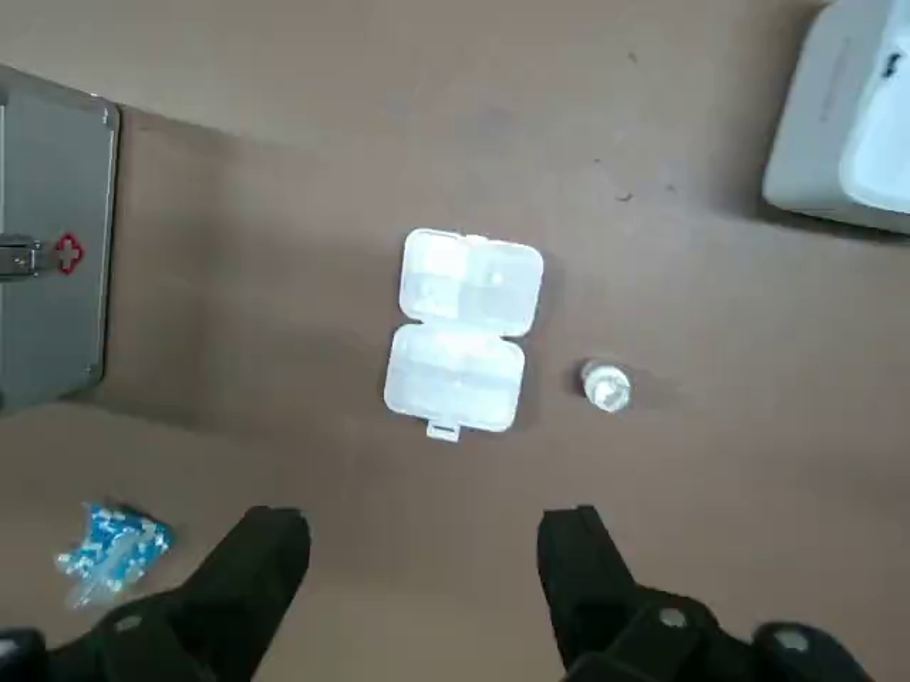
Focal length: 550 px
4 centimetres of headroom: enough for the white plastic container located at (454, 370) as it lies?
Yes

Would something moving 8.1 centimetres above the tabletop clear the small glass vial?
Yes

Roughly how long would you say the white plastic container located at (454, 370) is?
Roughly 16.4 centimetres

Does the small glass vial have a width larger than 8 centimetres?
No

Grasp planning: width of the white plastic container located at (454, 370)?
Roughly 10.1 centimetres

